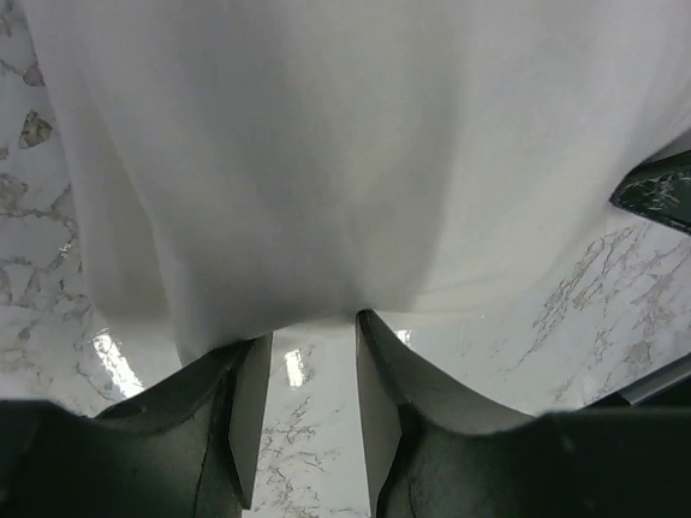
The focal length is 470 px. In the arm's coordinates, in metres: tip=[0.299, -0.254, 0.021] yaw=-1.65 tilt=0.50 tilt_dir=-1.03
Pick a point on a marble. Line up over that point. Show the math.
Marble: pixel (11, 326)
Going straight down, the gripper lands at: (300, 309)
Gap right in the image ≈ -0.080 m
Gap up in the image ≈ 0.015 m, ignoring height (the point only appears below the landing spot because of the viewpoint)
Image right, in the arm's axes = (cos(yaw), sin(yaw)) = (cos(-1.65), sin(-1.65)) = (-0.079, -0.997)
Image up, in the arm's axes = (-sin(yaw), cos(yaw)) = (0.997, -0.079)
Move = gap right · image right + gap up · image up = -0.080 · (-0.079, -0.997) + 0.015 · (0.997, -0.079) = (0.021, 0.079) m
New position = tip + move = (0.299, -0.254) + (0.021, 0.079) = (0.320, -0.175) m
Length of the move = √(0.021² + 0.079²) = 0.082 m
Lined up before the move (within 0.02 m)? 0.082 ≥ 0.02, so no
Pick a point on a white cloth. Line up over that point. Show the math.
White cloth: pixel (308, 149)
Going straight down, the gripper lands at: (300, 309)
Gap right in the image ≈ 0.005 m
Gap up in the image ≈ 0.053 m
Image right, in the arm's axes = (cos(yaw), sin(yaw)) = (cos(-1.65), sin(-1.65)) = (-0.079, -0.997)
Image up, in the arm's axes = (-sin(yaw), cos(yaw)) = (0.997, -0.079)
Move = gap right · image right + gap up · image up = 0.005 · (-0.079, -0.997) + 0.053 · (0.997, -0.079) = (0.052, -0.009) m
New position = tip + move = (0.299, -0.254) + (0.052, -0.009) = (0.351, -0.263) m
Length of the move = √(0.052² + (-0.009)²) = 0.053 m
Lined up before the move (within 0.02 m)? 0.053 ≥ 0.02, so no
